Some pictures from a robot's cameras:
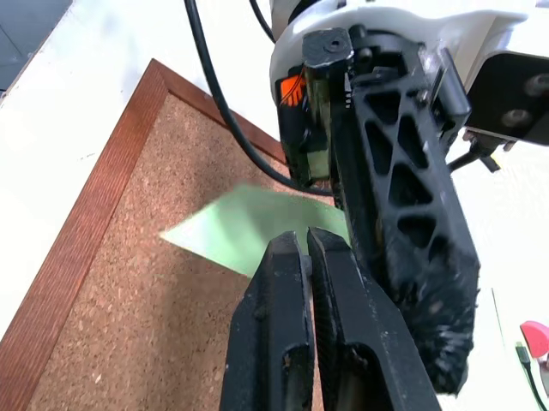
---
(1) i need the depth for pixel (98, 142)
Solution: 16.8 centimetres
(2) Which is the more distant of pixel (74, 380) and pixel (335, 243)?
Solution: pixel (74, 380)
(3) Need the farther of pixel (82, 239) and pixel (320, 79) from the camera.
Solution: pixel (82, 239)
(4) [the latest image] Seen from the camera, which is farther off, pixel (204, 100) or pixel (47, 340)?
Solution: pixel (204, 100)
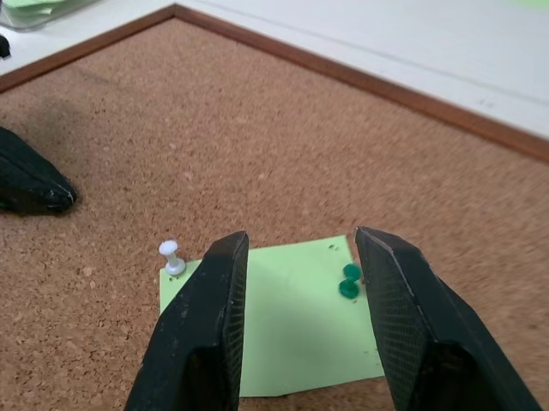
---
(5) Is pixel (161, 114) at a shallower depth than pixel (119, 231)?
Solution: no
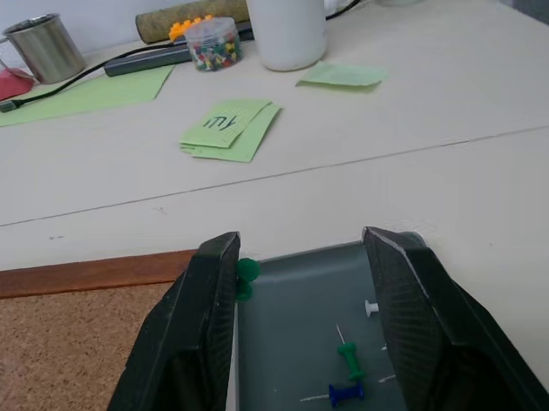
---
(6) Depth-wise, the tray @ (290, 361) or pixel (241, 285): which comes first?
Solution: pixel (241, 285)
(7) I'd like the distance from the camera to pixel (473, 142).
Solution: 23.6 centimetres
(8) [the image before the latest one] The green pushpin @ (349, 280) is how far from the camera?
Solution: 12.6 centimetres
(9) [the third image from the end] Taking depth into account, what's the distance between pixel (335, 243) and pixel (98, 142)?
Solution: 14.1 centimetres
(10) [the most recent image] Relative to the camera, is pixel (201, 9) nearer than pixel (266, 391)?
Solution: no
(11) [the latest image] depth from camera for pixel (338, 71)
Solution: 34.8 centimetres
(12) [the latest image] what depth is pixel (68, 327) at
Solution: 16.9 centimetres
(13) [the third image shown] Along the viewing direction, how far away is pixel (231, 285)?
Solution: 8.4 centimetres
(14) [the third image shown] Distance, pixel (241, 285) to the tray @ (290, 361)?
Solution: 7.1 centimetres
